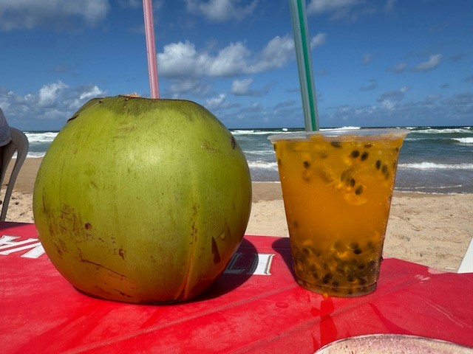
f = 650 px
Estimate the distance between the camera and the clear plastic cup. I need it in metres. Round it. 0.48
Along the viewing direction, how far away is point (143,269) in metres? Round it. 0.44
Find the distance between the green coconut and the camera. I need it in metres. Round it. 0.43
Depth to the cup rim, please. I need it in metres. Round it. 0.48
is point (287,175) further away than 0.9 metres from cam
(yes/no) No
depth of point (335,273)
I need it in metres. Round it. 0.49
